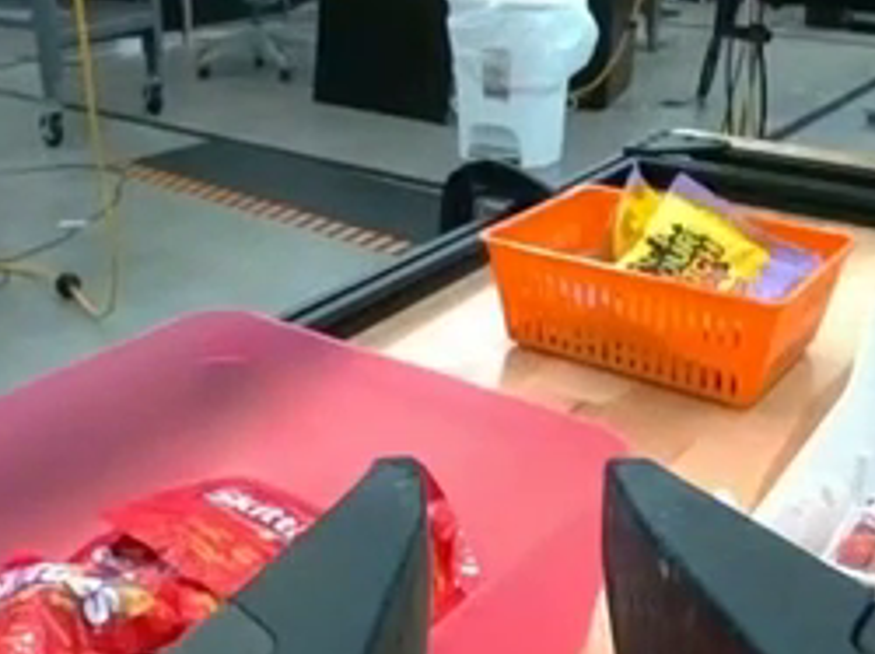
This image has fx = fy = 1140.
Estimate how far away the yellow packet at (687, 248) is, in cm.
51.7
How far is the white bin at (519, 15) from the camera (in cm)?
390.0
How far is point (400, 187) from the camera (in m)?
3.684
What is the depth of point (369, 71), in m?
4.509
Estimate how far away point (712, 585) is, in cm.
7.8
